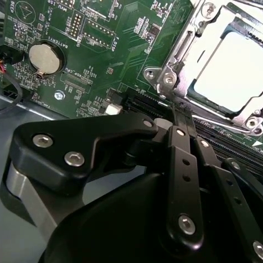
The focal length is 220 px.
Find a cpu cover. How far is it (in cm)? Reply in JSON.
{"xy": [180, 53], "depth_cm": 13.7}
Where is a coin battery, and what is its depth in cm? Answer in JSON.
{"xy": [43, 58], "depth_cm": 14.2}
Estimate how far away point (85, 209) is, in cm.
6.4
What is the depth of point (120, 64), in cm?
14.8
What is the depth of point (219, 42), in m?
0.131
